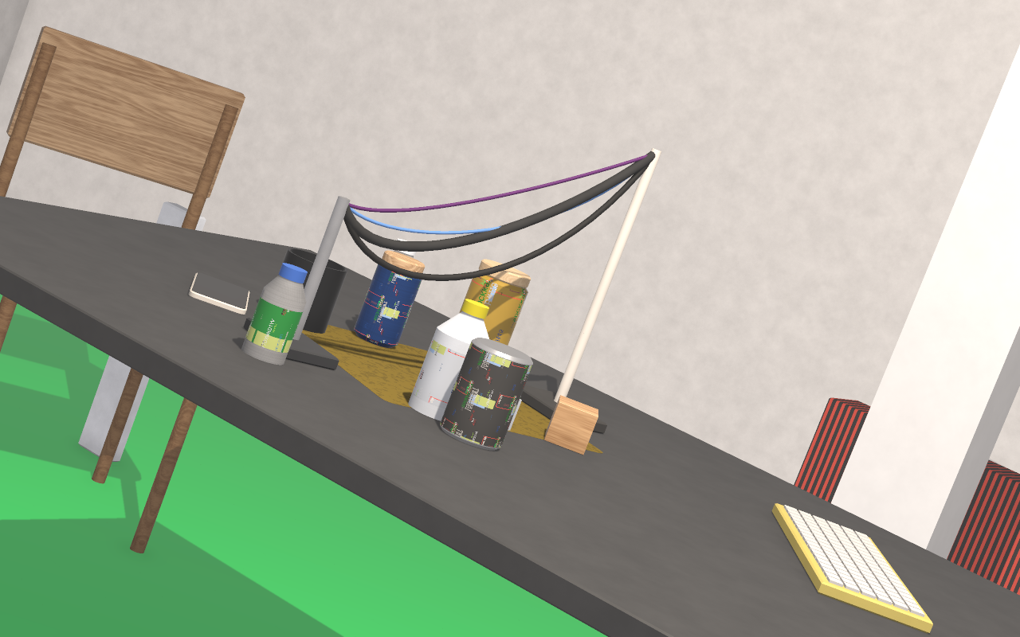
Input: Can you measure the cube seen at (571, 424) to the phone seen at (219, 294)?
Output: 0.48m.
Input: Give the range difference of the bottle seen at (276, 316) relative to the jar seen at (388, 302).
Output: -0.36m.
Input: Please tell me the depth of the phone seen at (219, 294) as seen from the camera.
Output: 2.48m.
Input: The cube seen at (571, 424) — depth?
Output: 2.39m.
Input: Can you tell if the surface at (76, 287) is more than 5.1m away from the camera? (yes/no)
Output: No.
